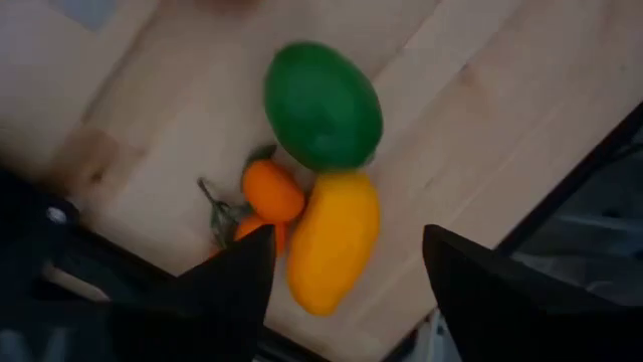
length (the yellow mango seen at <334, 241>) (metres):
0.113
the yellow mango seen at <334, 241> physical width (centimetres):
5.8
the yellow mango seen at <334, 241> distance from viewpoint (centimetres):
22.7
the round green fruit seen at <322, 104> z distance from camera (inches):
7.4
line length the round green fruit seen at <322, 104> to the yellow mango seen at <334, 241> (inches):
3.7
